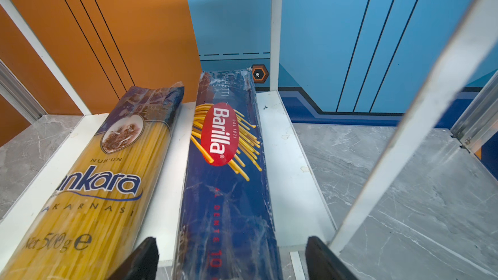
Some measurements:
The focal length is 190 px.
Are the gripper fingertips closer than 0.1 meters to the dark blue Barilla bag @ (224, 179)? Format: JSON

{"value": true}

